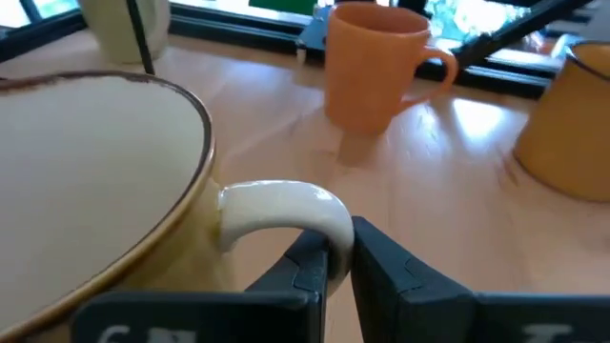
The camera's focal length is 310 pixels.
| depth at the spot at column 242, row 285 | 18 centimetres |
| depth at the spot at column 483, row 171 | 28 centimetres |
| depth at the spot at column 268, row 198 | 9 centimetres |
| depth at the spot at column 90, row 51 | 37 centimetres |
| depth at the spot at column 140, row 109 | 10 centimetres |
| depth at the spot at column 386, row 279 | 6 centimetres |
